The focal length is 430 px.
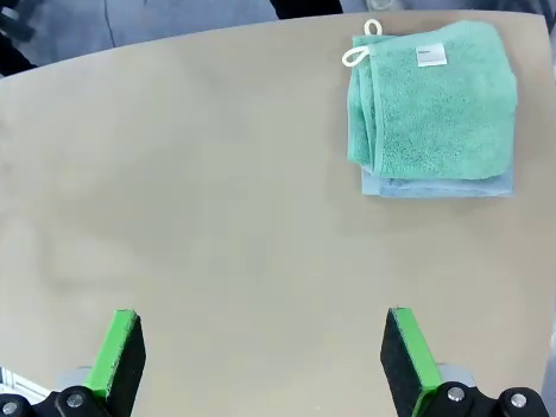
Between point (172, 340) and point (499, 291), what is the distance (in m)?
0.428

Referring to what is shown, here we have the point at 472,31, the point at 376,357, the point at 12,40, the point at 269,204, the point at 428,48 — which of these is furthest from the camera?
the point at 12,40

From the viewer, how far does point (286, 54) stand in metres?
0.535

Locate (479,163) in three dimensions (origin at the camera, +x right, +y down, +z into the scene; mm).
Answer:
(219, -48, 431)

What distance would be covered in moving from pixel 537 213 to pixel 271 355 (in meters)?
0.362

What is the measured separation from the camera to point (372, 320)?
1.579ft

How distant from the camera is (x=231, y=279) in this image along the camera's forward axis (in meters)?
0.544

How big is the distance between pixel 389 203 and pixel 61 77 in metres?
0.595

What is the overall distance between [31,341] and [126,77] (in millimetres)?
503

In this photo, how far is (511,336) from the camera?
1.393 feet

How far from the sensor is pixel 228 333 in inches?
21.34

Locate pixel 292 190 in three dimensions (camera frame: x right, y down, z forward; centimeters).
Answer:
(1.8, -2.2, 52.3)

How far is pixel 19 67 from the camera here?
6.416 ft

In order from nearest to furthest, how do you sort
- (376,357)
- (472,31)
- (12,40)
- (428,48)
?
(472,31) < (428,48) < (376,357) < (12,40)

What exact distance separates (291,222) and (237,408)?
259mm

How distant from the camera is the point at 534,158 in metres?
0.428

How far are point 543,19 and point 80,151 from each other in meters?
0.705

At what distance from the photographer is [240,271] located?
0.541 metres

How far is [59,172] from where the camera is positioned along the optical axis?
661 millimetres

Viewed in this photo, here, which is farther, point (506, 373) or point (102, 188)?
point (102, 188)

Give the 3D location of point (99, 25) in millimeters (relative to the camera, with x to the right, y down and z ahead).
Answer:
(-855, -892, 1830)

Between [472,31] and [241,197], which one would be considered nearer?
[472,31]

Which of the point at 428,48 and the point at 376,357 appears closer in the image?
the point at 428,48
